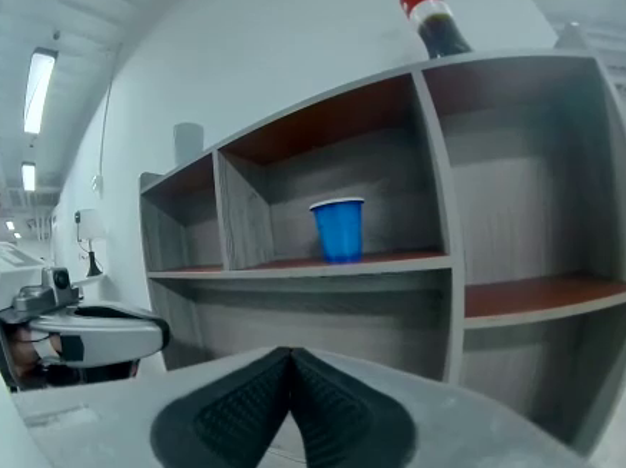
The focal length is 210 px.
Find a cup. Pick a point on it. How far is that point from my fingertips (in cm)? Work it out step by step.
Where the fingertips would meet: at (277, 340), depth: about 10.7 cm
Cup: at (340, 226), depth: about 26.2 cm
Forward = object depth - fingertip depth = 26.2 - 10.7 = 15.5 cm
Right of the fingertips: about 6.8 cm
Down from the fingertips: about -6.8 cm
Total distance = sqrt(forward^2 + right^2 + down^2) = sqrt(15.5^2 + 6.8^2 + (-6.8)^2) = 18.2 cm
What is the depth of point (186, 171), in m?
0.40
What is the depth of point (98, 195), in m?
1.15
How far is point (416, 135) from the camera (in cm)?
29.0
